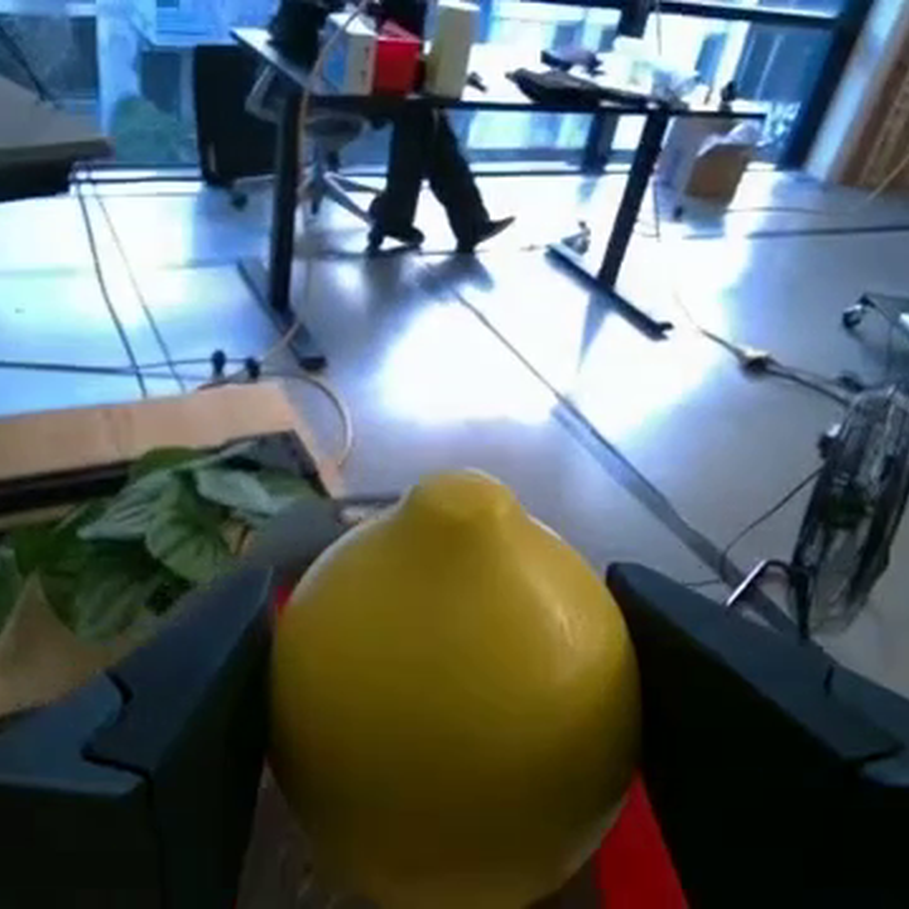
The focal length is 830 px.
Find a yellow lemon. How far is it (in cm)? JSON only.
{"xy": [453, 683], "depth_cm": 8.0}
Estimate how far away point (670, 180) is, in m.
4.40
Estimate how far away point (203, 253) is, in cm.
305.8
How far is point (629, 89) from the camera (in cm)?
252.2
